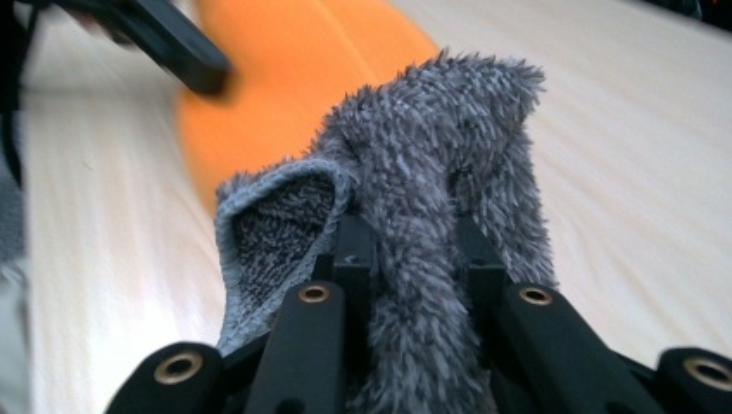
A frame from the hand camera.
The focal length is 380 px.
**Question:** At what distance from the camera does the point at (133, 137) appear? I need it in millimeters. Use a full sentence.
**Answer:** The camera is separated from the point at (133, 137) by 247 mm.

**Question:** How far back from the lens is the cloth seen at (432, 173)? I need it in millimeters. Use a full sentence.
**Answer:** By my estimate, the cloth seen at (432, 173) is 85 mm from the camera.

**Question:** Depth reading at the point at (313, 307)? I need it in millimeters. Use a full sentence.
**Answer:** The estimated depth of the point at (313, 307) from the camera is 64 mm.

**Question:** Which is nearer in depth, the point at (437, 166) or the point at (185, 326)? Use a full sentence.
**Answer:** Depth-wise, of the point at (437, 166) and the point at (185, 326), the nearer is the point at (437, 166).

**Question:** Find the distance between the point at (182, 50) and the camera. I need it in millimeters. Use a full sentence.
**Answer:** The camera is separated from the point at (182, 50) by 122 mm.

